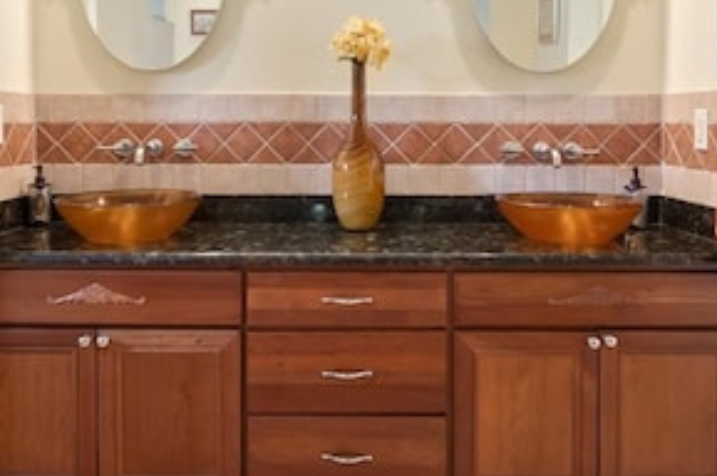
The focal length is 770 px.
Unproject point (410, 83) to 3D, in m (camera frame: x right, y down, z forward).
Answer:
(0.18, -0.54, 2.64)

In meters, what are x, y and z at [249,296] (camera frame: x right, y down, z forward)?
(-0.30, 0.15, 2.13)

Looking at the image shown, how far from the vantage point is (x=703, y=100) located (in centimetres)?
237

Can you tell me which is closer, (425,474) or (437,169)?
(425,474)

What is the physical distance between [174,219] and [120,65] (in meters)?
0.69

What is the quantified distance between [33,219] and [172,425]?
0.91 metres

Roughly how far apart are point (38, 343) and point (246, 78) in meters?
1.08

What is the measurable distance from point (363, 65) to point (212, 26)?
583 millimetres

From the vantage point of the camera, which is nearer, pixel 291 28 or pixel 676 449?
pixel 676 449

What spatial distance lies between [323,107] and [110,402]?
115cm

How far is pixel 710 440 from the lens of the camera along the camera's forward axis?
2191 millimetres

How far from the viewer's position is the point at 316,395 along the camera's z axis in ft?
7.11

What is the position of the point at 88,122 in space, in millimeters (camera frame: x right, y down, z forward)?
(-943, -408, 2645)

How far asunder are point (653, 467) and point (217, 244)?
135cm

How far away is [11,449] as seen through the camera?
7.23 ft

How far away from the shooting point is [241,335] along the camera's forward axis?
7.06 ft

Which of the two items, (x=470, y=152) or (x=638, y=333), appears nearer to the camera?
(x=638, y=333)

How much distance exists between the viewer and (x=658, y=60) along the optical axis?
2634 millimetres

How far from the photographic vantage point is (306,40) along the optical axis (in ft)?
8.57

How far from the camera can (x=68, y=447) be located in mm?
2195

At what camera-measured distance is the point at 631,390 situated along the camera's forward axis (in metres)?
2.17
